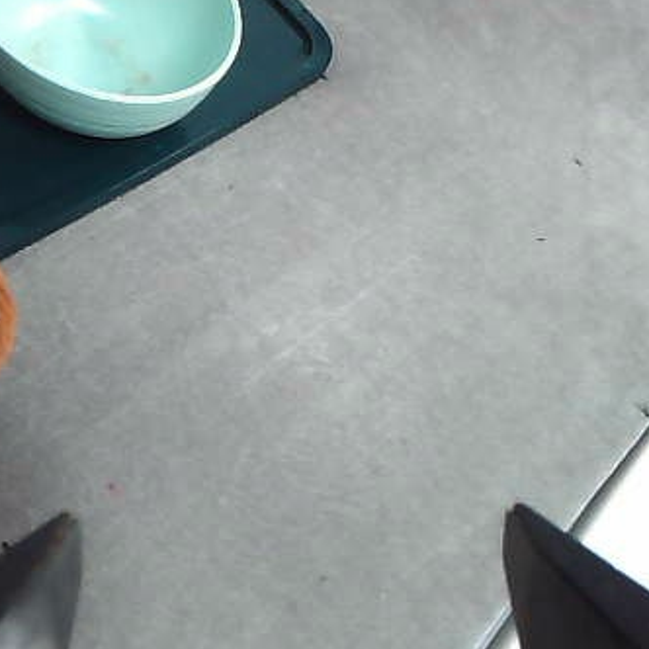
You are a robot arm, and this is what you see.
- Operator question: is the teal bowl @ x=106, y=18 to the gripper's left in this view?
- Yes
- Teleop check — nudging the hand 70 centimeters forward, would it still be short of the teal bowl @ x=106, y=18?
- No
